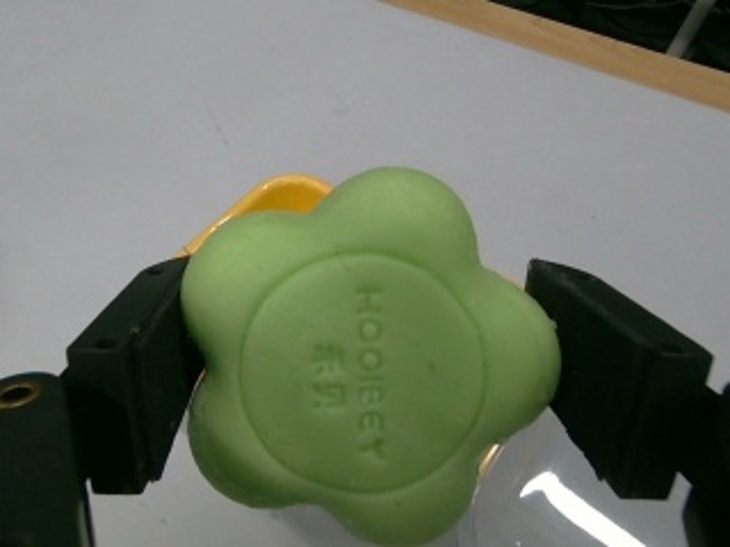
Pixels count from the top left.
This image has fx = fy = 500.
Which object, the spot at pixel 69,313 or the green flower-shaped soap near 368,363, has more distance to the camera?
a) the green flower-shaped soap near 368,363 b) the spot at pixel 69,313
b)
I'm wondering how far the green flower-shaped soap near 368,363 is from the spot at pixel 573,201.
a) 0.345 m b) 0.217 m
b)
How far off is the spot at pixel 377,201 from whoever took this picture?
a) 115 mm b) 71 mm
b)
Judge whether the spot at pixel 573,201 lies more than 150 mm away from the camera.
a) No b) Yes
b)
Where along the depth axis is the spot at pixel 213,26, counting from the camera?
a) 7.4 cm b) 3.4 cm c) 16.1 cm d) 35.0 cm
d)
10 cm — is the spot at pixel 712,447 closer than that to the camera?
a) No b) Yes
b)
